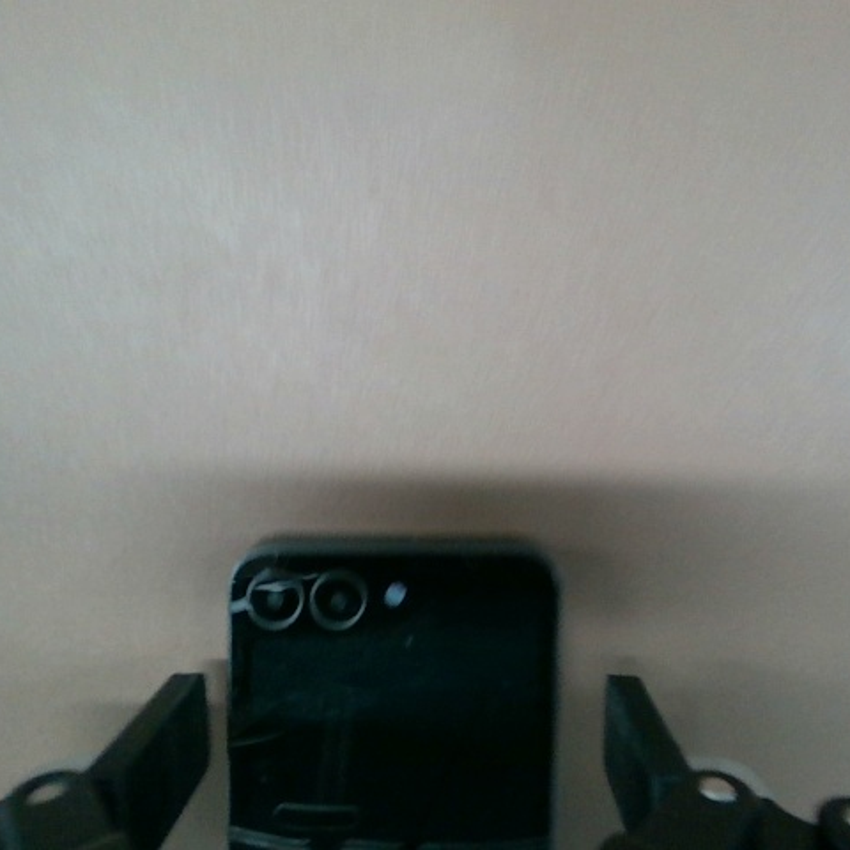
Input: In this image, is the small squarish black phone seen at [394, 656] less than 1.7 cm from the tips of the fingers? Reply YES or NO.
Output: NO
